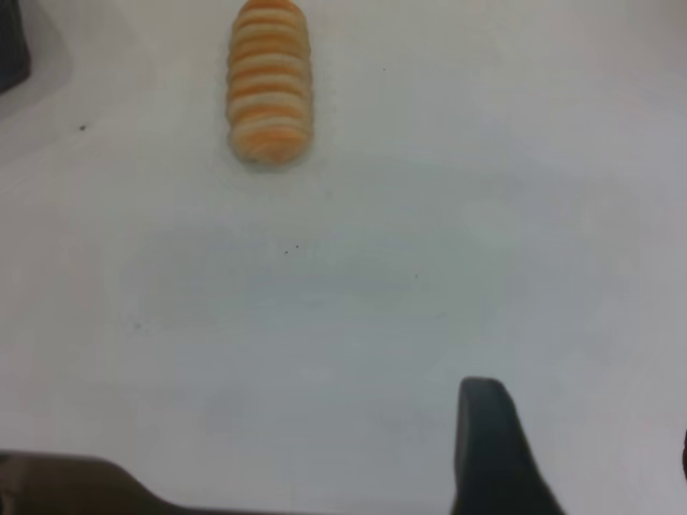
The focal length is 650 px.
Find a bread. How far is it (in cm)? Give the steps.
Location: (272, 81)
Opposite edges: (228, 83), (312, 83)
Size in pixels = 312 - 228 = 84 px
True size ≈ 6.4 cm
Distance = focal length × true size / size in pixels = 650 × 6.4 / 84 = 49.5 cm
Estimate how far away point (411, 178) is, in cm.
49.6
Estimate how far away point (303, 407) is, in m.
0.420
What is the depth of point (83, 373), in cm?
42.8
